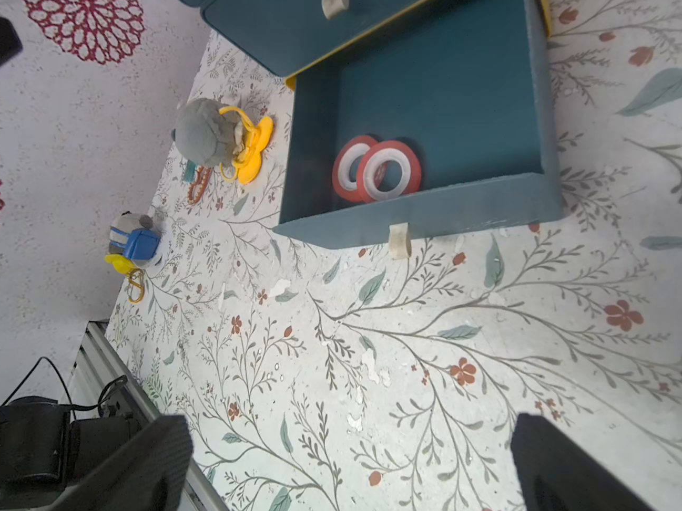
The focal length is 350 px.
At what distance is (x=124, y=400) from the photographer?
1.620ft

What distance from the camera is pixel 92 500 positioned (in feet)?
0.23

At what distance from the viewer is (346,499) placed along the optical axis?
0.843 ft

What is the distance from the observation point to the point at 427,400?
23.4cm

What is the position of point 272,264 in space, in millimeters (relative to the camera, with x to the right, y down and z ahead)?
(-70, 8, 370)

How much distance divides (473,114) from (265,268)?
0.790 feet

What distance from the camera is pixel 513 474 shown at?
19.4 centimetres

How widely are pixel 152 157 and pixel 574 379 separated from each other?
761 mm

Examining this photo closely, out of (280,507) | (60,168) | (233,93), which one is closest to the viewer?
(280,507)

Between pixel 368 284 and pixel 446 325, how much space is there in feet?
0.24

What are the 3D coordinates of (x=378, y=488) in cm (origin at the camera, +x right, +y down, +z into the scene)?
(2.5, 14.5, 24.4)

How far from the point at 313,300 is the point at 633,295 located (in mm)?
226

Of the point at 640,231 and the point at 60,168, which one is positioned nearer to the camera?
the point at 640,231

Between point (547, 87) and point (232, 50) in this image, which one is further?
point (232, 50)

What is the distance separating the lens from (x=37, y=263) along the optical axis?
24.39 inches

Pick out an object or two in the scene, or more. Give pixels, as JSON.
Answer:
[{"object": "rings", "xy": [377, 170]}]

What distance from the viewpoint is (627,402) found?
0.556 feet

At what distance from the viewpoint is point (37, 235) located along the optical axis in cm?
61.1
